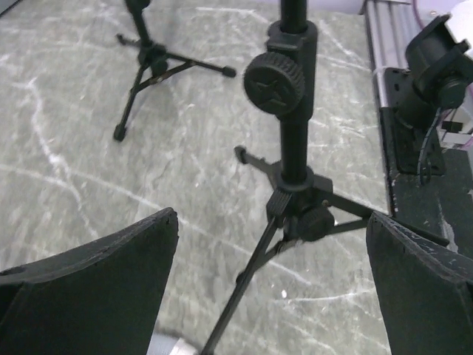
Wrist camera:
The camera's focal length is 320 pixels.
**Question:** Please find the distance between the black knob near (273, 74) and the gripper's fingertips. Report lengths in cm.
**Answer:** 6.6 centimetres

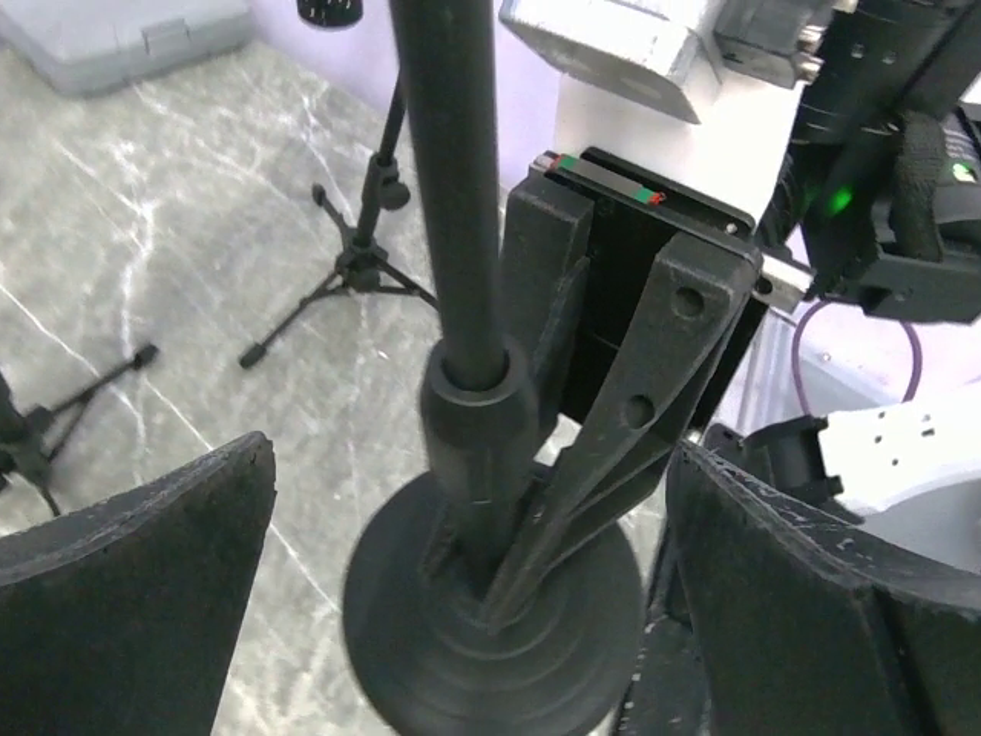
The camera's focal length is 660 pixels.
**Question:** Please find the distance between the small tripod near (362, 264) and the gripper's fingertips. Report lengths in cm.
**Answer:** 39.8 centimetres

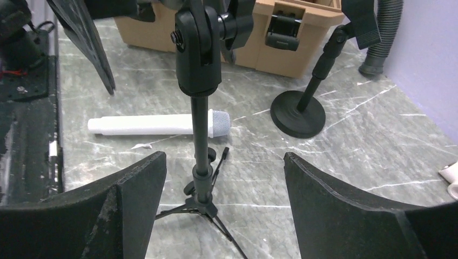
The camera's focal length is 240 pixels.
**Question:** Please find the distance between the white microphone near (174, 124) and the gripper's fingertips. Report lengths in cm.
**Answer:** 26.2 centimetres

